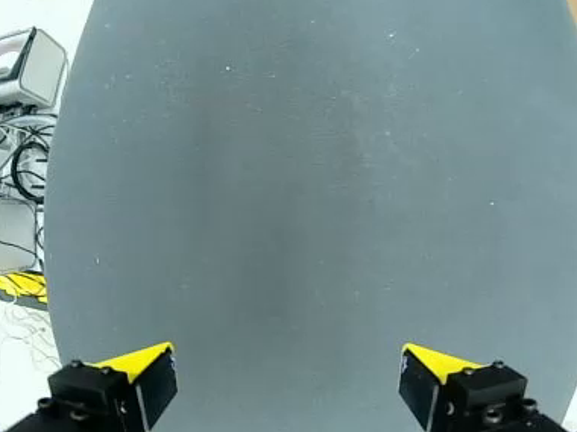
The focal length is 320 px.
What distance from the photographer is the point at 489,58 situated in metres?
0.272

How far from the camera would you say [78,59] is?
233 mm

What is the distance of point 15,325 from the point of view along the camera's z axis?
0.928 meters

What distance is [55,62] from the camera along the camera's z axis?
0.779 metres

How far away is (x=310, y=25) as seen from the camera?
253mm

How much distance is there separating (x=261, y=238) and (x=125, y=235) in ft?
0.373

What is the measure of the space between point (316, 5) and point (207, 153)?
176mm

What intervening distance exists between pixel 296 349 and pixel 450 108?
261mm

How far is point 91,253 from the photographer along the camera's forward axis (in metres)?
0.235

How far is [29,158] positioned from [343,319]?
1.097 metres

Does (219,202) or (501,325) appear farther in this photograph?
(501,325)

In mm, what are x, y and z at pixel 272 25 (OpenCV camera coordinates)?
(-14, -172, 250)

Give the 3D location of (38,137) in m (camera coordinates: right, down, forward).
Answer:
(-0.835, -0.275, 0.807)

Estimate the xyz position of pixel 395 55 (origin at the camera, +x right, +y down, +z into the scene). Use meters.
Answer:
(0.100, -0.151, 0.260)

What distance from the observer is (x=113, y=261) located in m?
0.236

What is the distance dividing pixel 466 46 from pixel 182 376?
430 millimetres

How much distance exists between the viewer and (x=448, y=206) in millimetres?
264

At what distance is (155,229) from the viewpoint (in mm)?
240

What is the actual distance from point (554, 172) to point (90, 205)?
0.491 m

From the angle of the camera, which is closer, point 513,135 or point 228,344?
point 228,344

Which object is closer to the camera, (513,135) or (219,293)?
(219,293)
